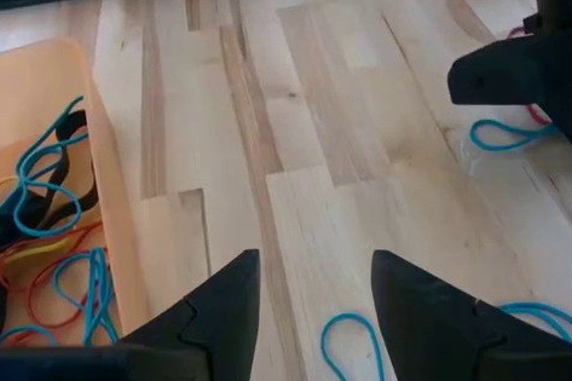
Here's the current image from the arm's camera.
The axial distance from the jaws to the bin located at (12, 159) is 19 cm.
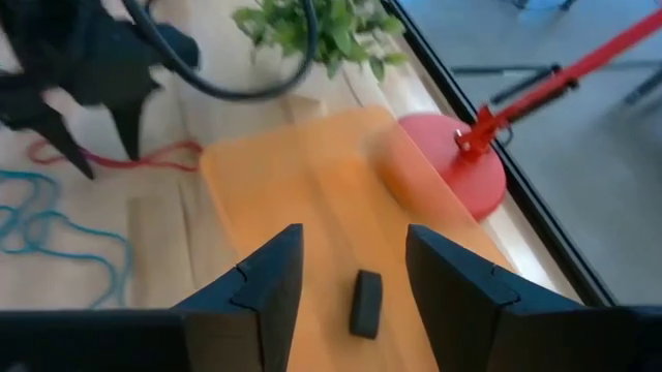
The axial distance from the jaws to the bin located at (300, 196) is 21 cm.
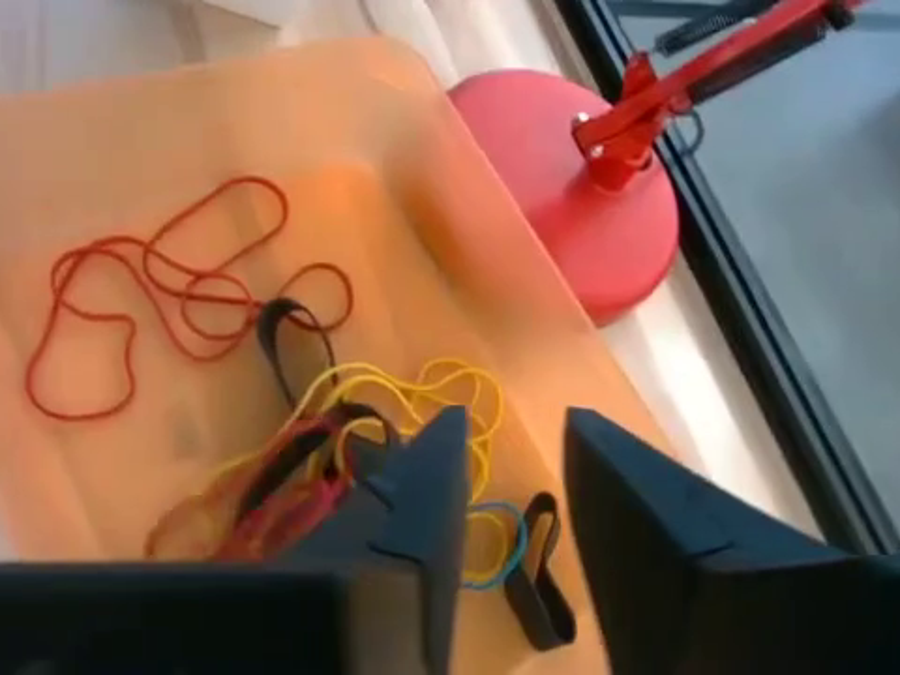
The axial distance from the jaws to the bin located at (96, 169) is 13 cm.
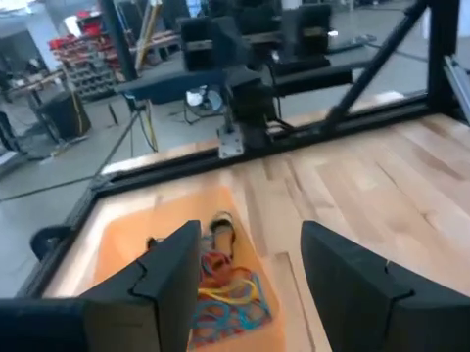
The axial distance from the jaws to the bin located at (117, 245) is 31 cm.
